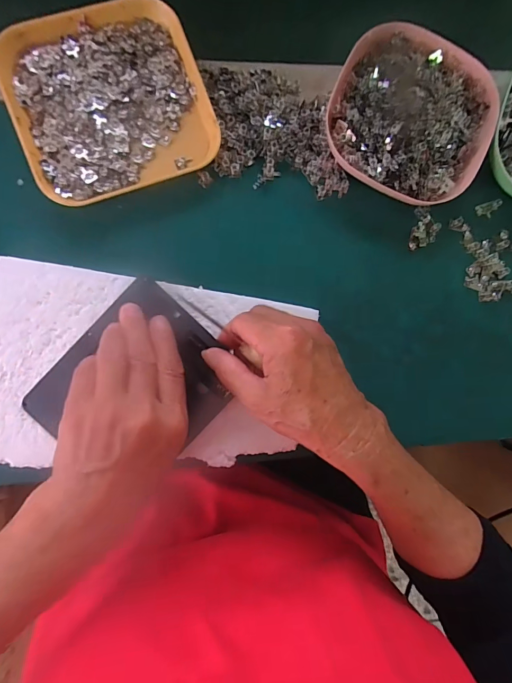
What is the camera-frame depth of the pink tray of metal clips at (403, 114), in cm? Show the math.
Edges: (338, 78), (486, 152)
True size parallel to the image plane: about 13.9 cm
Size in the image = sqrt((486 - 338)^2 + (152 - 78)^2) = 165 px
Focal length: about 380 px
Depth = focal length * true size / size in the image = 380 * 13.9 / 165 = 32.0 cm
